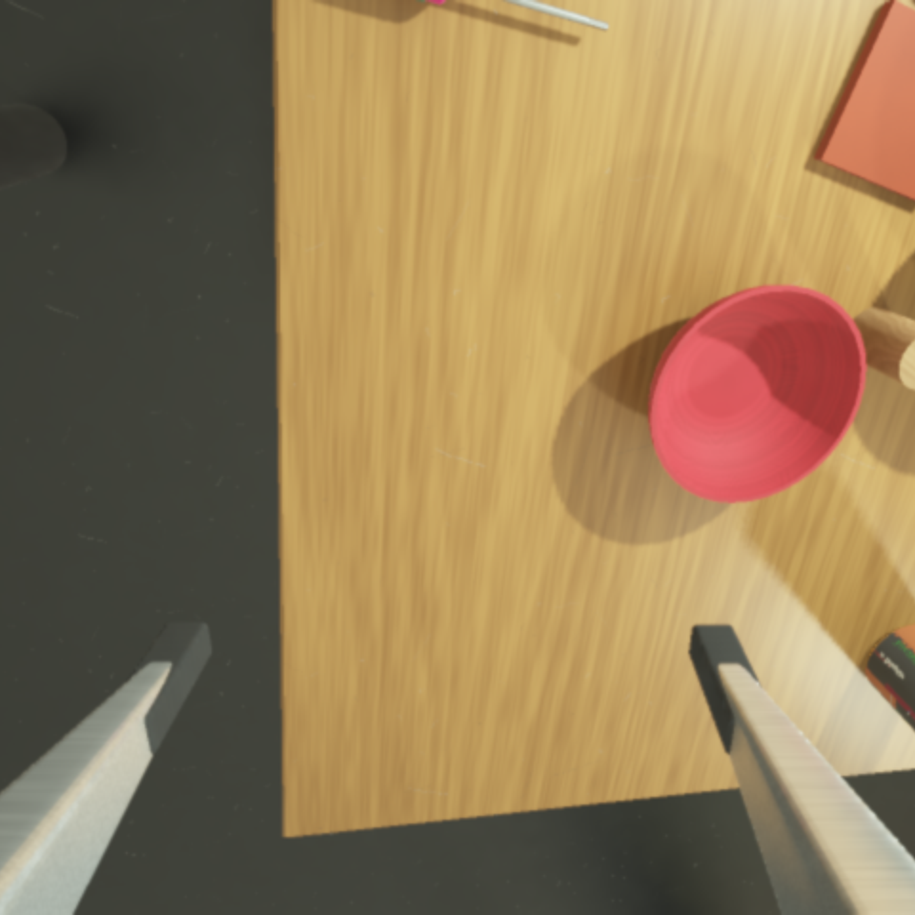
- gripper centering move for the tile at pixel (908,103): right by 230 millimeters, up by 123 millimeters
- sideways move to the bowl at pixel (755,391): right by 169 millimeters
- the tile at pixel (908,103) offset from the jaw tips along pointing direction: 302 millimeters
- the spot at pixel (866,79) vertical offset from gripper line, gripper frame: up by 134 millimeters
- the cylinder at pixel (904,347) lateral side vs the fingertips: right
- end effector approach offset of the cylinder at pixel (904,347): 269 millimeters
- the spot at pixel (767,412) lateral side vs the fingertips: right
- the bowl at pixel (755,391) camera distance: 469 millimeters
